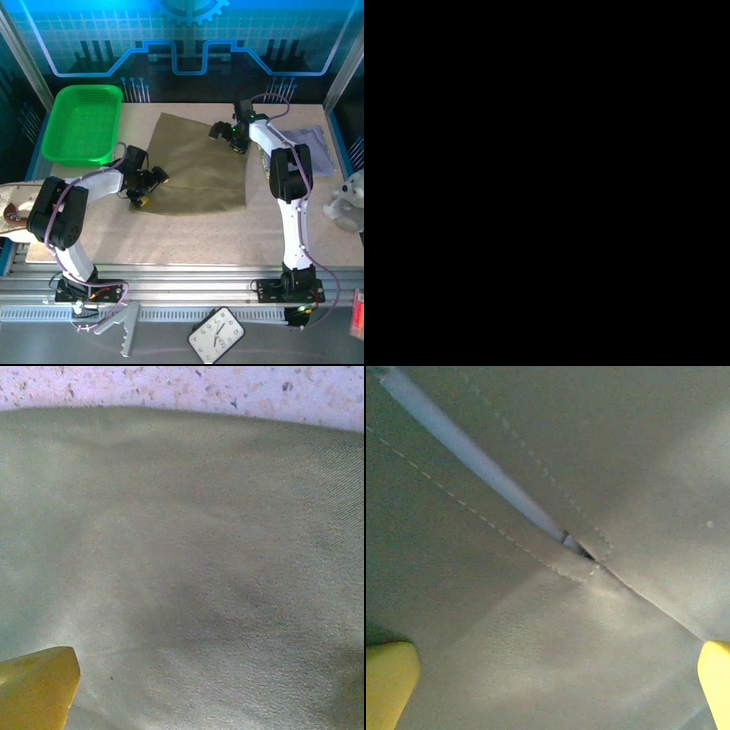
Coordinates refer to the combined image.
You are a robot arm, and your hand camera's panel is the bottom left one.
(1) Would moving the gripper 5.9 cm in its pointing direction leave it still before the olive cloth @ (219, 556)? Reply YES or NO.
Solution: NO.
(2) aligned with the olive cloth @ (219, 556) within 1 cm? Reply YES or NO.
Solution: NO.
